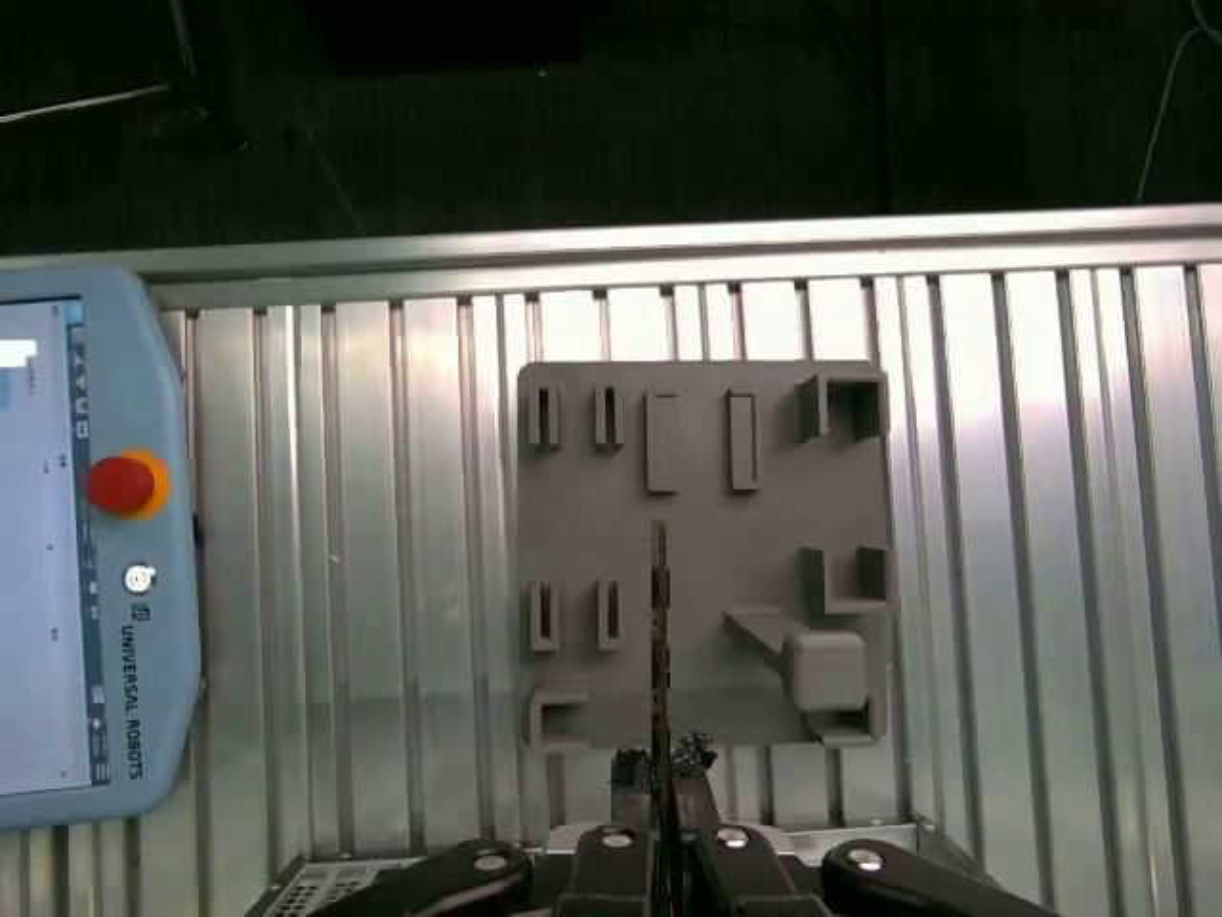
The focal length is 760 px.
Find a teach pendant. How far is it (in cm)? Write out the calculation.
Pixel: (77, 575)
Endpoints: (101, 268), (101, 818)
Span in pixels = 818 − 268 = 550 px
Real span ≈ 29.0 cm
Depth = focal length × real span ÷ span in pixels = 760 × 29.0 ÷ 550 = 40.1 cm
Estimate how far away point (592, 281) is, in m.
0.443
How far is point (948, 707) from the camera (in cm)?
43.2
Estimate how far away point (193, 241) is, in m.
1.233
